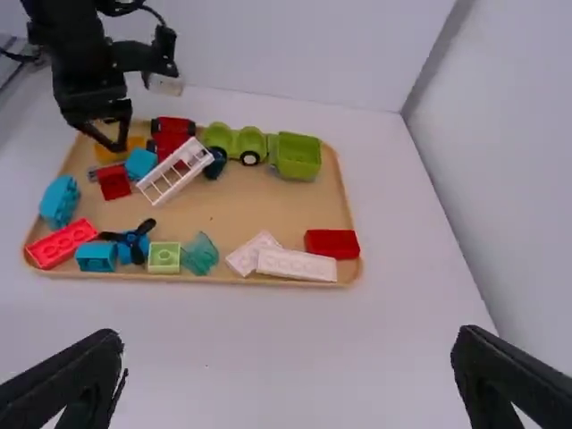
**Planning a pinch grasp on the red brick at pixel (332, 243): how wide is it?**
35 mm

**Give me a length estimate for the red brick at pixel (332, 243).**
68 mm

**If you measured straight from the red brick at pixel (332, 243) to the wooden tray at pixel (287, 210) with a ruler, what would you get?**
84 mm

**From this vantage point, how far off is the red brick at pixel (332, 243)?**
436 mm

